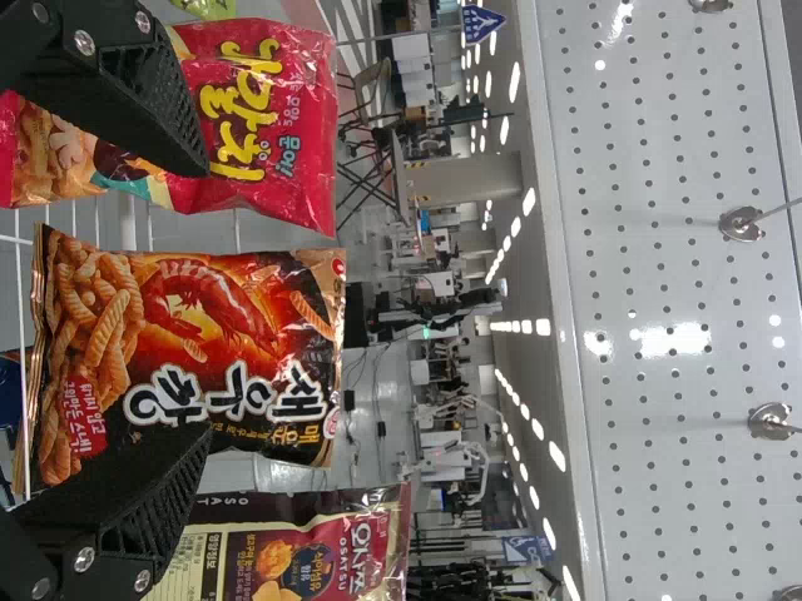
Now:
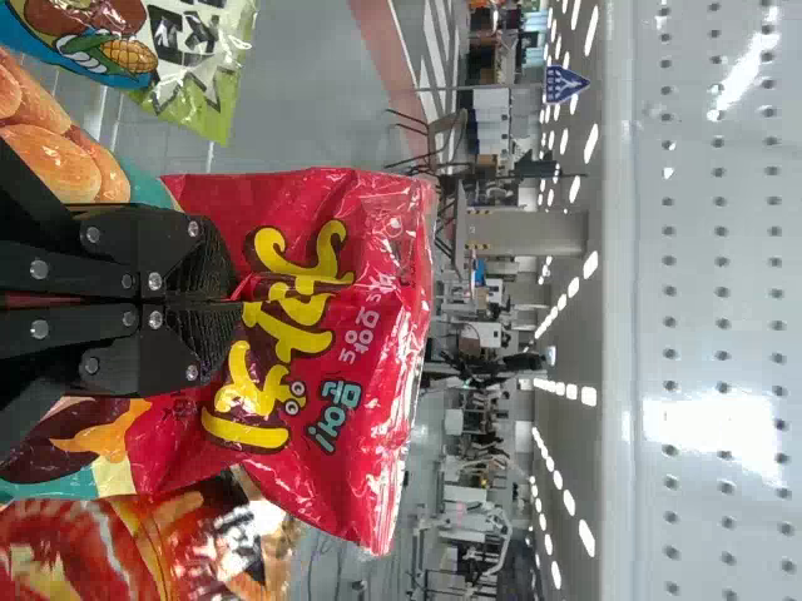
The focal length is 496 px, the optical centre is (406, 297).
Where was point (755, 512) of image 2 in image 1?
[638, 220]
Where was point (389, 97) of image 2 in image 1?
hidden
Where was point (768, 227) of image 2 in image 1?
[628, 38]
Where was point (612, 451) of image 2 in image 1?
[547, 199]
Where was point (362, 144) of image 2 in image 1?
hidden
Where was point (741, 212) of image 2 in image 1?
[610, 31]
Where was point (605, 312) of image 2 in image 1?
[531, 110]
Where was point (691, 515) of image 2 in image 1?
[601, 229]
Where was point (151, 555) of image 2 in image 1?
[253, 300]
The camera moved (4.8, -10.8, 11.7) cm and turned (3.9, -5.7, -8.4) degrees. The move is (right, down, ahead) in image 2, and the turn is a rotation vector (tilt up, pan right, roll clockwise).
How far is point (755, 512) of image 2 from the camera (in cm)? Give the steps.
Match in image 1: (638, 220)
Lens distortion: small
Without the rotation = (638, 220) rotated by (-3.9, 5.7, 8.4) degrees = (706, 291)
Disparity in y = 291 - 512 = -221 px
Pixels from centre = 291 - 297 = -6 px
Depth = (focal length · move down - pixels from centre · move ahead) / disparity = (496 · (-10.8) - (-6) · 11.7) / (-221) = (-5356.8 - (-70.2)) / (-221) = -5286.6 / (-221) = 23.9 cm
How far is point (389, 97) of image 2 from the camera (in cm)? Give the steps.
Match in image 1: hidden, so can't triangulate
Depth ≈ 415.1 cm
